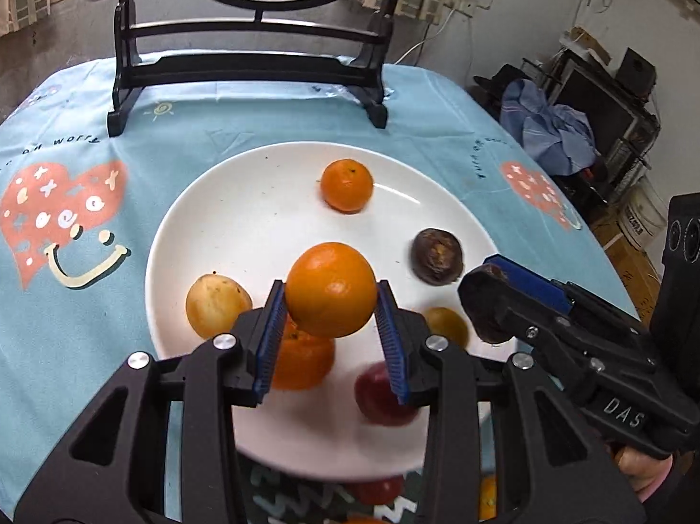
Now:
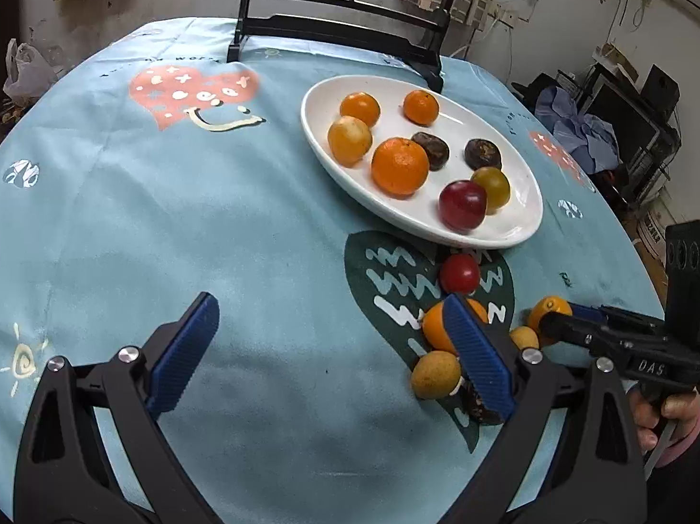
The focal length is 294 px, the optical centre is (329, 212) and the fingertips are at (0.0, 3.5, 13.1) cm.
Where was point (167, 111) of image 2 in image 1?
[29, 253]
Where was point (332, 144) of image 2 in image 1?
[191, 323]
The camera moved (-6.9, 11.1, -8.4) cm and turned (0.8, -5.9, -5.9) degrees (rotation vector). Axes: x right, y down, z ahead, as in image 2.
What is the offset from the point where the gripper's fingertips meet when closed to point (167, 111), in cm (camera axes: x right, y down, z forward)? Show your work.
Match in image 1: (29, 253)
Lens distortion: too large to triangulate
Estimated depth ~ 24.7 cm
Right of the camera ~ -16.0 cm
Down from the camera ~ -10.0 cm
From the fingertips = (right, down, depth) - fingertips = (-16.0, -10.0, 24.7) - (0.0, 3.5, 13.1) = (-16.0, -13.5, 11.6) cm
Is that point where the fingertips would close? no
